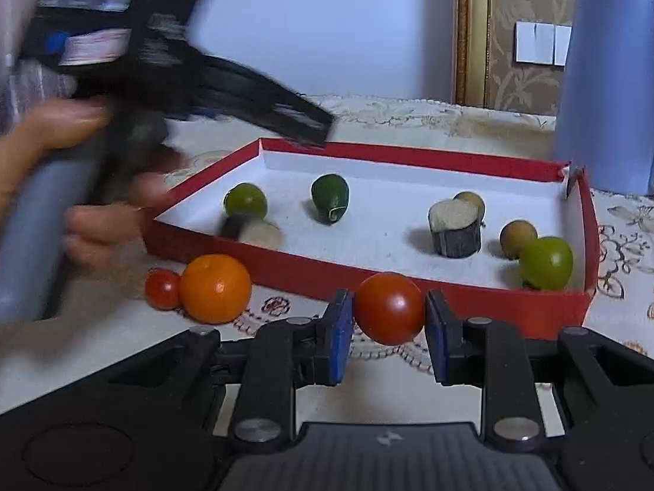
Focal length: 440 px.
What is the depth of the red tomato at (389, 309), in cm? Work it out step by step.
Actual size ≈ 2.3 cm
Edges: (389, 272), (389, 346)
Apparent size = 346 - 272 = 74 px
Depth = focal length · actual size / apparent size = 440 · 2.3 / 74 = 13.7 cm
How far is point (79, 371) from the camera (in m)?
0.19
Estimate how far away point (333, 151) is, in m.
0.43
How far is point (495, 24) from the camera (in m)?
0.89
